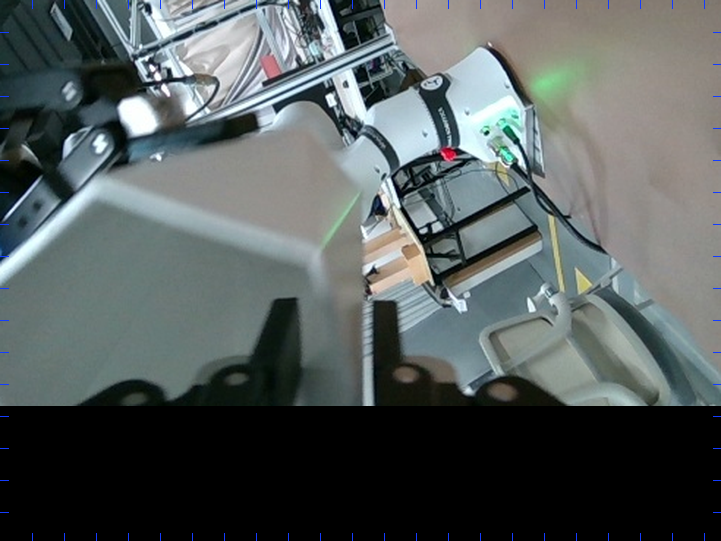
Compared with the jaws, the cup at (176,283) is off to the left.
